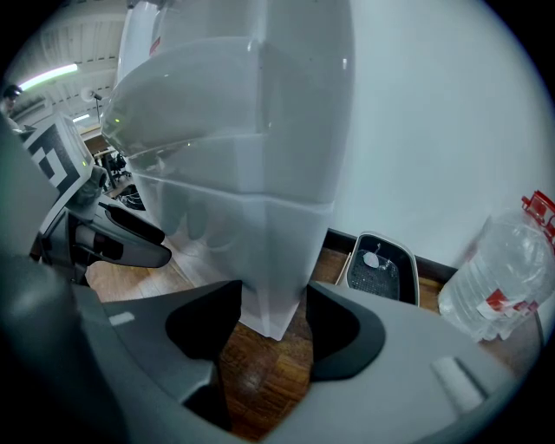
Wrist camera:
| pixel 169,276 to the grated tray @ 381,267 dist | 68cm |
| farther of the grated tray @ 381,267 and pixel 169,276 | pixel 169,276 |
| pixel 388,137 z distance from camera | 24cm |
| pixel 173,267 depth value | 40cm |
| pixel 347,244 camera depth | 44cm |
| pixel 354,229 z distance from camera | 41cm |
| pixel 373,192 depth value | 33cm |
| pixel 328,257 z-depth | 47cm |
